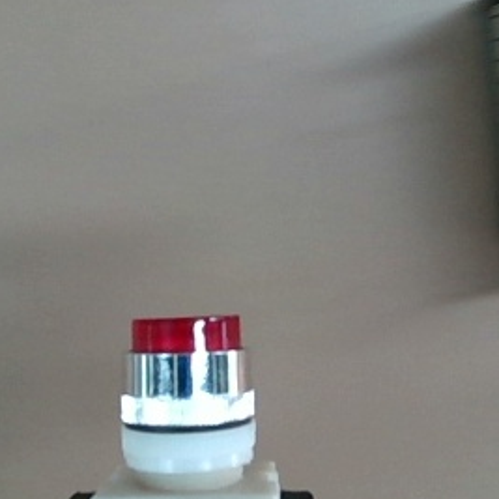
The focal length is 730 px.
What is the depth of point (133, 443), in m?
0.159
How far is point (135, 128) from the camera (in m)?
0.436
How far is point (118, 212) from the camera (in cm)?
44.5
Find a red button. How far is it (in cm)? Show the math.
Position in the image: (191, 333)
Endpoints: (133, 337), (239, 332)
Apparent size = sqrt((239 - 133)^2 + (337 - 332)^2) = 106 px
Real size ≈ 2.4 cm
Distance from the camera = focal length * real size / apparent size = 730 * 2.4 / 106 = 16.5 cm
